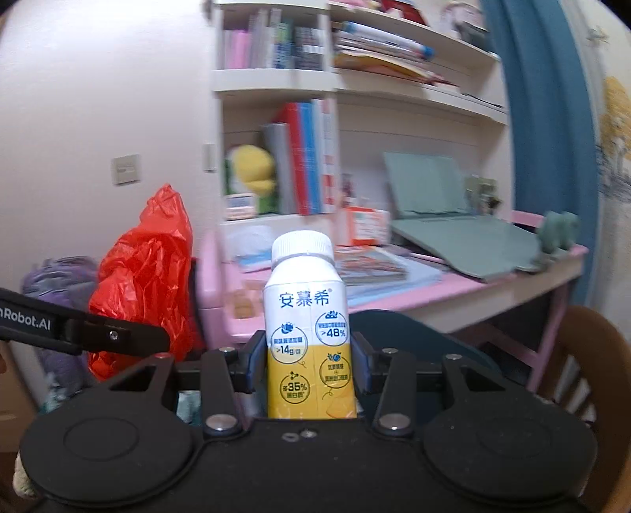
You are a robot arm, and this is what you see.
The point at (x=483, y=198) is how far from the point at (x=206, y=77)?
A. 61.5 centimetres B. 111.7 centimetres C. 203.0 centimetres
B.
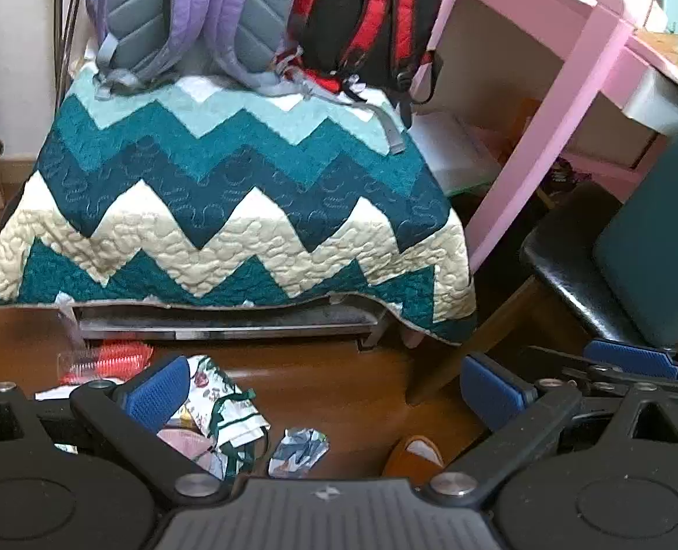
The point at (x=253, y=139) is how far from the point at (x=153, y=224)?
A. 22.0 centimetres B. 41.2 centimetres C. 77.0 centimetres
A.
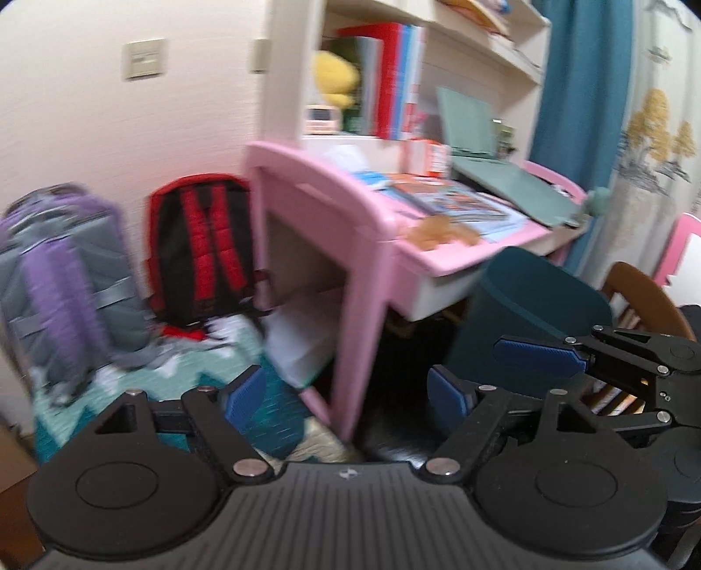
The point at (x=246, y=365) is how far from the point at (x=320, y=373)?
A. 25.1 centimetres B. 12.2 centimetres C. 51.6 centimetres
A.
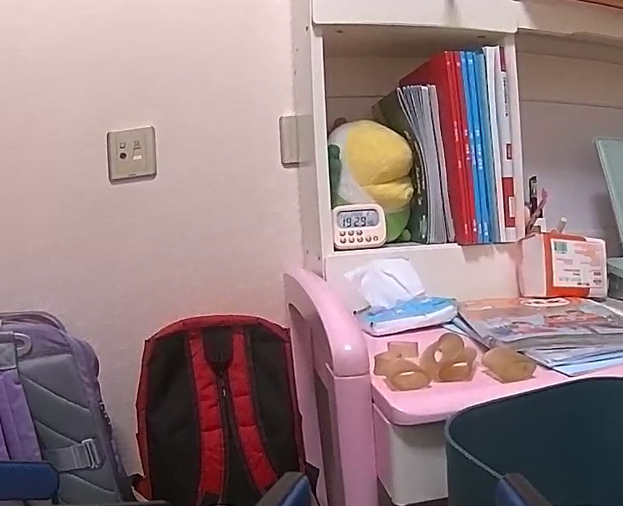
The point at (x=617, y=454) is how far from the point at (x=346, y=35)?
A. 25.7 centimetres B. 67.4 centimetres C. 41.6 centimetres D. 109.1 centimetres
B.
